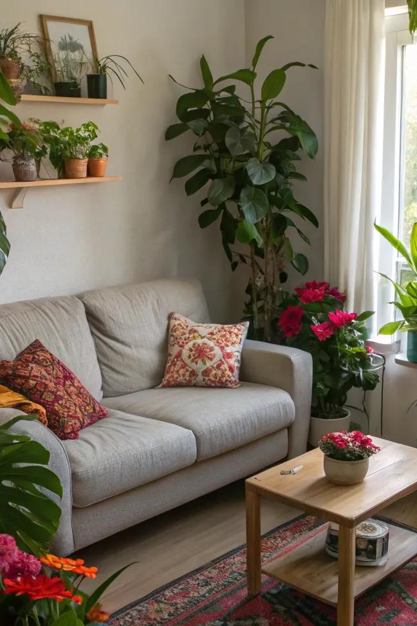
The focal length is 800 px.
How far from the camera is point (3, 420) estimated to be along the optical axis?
2736 mm

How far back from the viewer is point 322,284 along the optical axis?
13.1ft

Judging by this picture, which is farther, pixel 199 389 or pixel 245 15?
pixel 245 15

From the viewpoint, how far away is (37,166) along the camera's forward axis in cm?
347

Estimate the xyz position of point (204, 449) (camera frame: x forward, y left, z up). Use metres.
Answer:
(3.22, 0.01, -0.55)

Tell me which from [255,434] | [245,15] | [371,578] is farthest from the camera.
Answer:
[245,15]

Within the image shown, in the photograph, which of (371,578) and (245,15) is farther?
(245,15)

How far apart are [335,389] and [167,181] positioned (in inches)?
55.0

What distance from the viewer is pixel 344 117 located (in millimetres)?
3958

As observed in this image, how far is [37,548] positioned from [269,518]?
175cm

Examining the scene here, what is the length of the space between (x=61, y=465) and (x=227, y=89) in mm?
2192

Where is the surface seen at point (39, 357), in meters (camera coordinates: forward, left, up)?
(3.18, 0.67, -0.18)

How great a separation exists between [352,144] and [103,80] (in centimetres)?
124

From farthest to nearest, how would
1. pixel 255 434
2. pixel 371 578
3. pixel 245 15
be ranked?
pixel 245 15 > pixel 255 434 > pixel 371 578

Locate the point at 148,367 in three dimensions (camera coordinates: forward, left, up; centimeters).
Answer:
(378, 28, -26)

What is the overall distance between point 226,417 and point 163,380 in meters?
0.53

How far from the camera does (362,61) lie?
3854 mm

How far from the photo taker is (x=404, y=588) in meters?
2.83

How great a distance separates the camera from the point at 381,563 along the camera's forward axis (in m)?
2.71

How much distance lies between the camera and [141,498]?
9.99ft

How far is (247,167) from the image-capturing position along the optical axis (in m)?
3.85

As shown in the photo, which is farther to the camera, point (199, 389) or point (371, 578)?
point (199, 389)

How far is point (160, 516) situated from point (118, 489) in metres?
0.58
